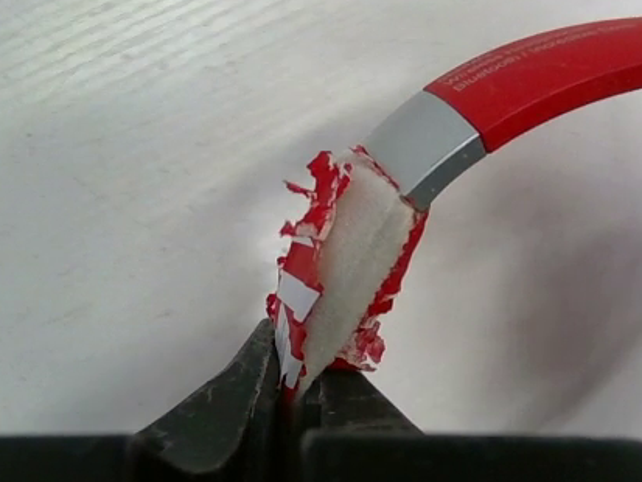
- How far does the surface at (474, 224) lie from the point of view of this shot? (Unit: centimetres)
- 19.6 cm
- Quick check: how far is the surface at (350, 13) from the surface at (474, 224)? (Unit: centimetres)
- 7.6 cm
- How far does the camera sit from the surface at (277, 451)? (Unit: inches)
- 4.0 in
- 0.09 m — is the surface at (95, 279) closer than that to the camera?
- no
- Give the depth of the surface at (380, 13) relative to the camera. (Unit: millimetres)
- 172 mm
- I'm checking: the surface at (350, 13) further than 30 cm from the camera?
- no
